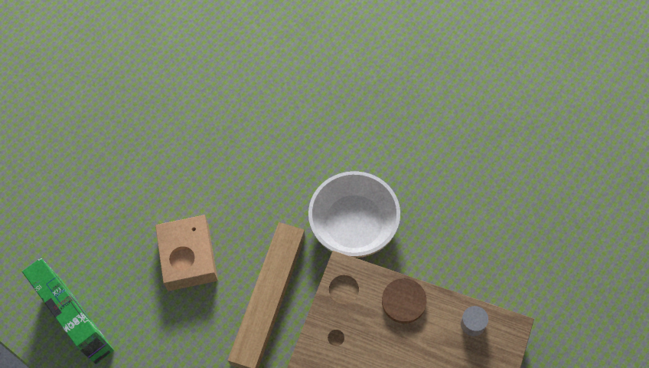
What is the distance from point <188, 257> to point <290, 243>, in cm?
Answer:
10.5
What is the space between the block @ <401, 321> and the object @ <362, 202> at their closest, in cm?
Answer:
0.9
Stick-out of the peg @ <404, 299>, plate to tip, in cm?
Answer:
0.7
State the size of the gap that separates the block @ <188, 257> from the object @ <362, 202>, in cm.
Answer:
10.4
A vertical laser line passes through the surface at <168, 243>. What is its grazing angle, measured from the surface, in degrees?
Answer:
90
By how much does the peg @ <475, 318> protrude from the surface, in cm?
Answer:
1.8
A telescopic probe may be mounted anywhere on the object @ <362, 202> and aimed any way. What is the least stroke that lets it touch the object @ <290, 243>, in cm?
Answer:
0.8
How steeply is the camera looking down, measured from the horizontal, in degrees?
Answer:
65
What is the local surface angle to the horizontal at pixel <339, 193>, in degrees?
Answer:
43
